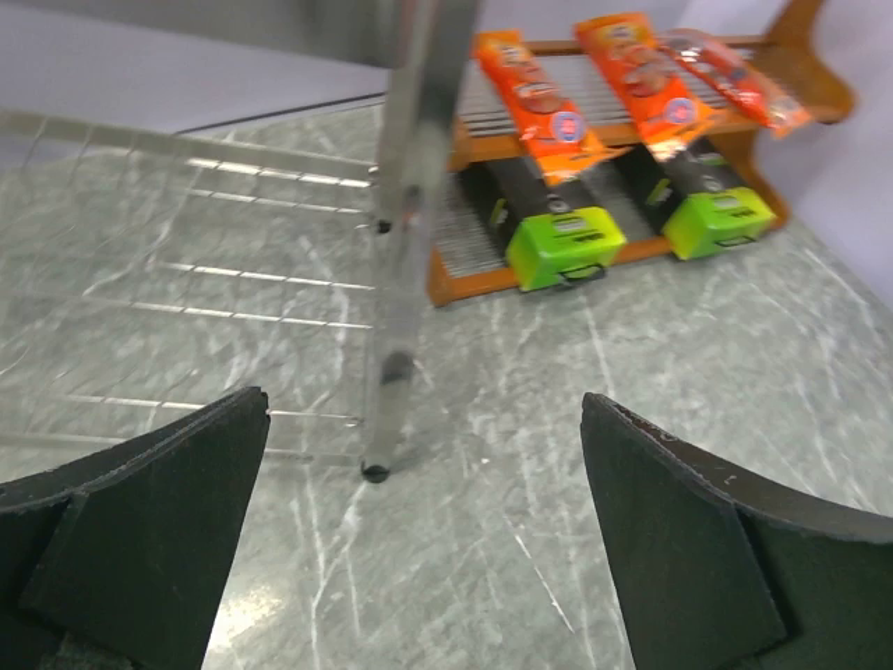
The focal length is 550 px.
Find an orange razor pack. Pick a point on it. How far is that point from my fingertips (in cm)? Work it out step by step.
Where the fingertips would meet: pixel (422, 403), depth ~ 14.9 cm
Orange razor pack: pixel (699, 52), depth ~ 55.7 cm
Forward = object depth - fingertip depth = 55.7 - 14.9 = 40.8 cm
Right of the fingertips ~ 26.9 cm
Down from the fingertips ~ -31.2 cm
Total distance = sqrt(forward**2 + right**2 + down**2) = sqrt(40.8**2 + 26.9**2 + (-31.2)**2) = 58.0 cm
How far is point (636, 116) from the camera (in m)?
0.484
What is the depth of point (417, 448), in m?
0.462
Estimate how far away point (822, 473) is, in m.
0.536
